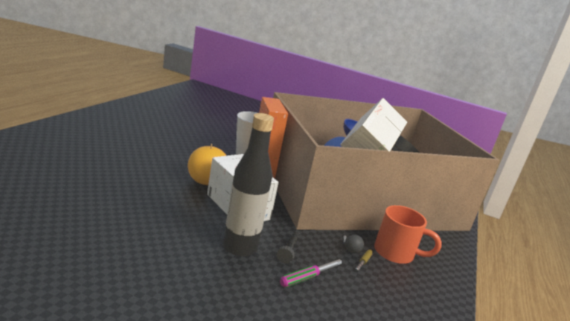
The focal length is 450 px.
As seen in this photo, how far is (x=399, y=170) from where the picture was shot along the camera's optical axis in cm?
84.4

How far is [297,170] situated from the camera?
85.6cm

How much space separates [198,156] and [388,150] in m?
0.367

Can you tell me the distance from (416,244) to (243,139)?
0.450m

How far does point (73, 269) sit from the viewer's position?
0.635 metres

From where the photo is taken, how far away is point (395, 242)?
2.589ft

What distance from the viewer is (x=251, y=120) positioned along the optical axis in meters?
1.079

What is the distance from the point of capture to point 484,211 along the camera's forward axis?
255.8 centimetres

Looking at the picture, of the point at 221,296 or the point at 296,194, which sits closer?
the point at 221,296

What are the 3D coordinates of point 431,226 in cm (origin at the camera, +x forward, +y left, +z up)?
(93.2, -30.6, -13.8)

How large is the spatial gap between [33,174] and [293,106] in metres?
0.549

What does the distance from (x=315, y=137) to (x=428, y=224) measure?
343 mm

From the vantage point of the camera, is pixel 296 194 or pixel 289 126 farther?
pixel 289 126

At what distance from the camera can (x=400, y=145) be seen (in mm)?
963

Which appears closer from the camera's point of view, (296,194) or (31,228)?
(31,228)

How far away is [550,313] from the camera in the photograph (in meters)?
1.825

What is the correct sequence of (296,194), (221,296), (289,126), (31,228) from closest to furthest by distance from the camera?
(221,296), (31,228), (296,194), (289,126)

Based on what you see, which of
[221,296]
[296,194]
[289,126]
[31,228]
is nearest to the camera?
[221,296]

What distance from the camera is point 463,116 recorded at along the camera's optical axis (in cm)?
129.6

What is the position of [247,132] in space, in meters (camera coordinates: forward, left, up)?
(1.022, 0.085, 0.062)

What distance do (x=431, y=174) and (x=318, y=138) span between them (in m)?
0.323

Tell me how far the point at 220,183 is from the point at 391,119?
0.353m

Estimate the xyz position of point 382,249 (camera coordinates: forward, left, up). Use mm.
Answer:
(810, -176, -161)
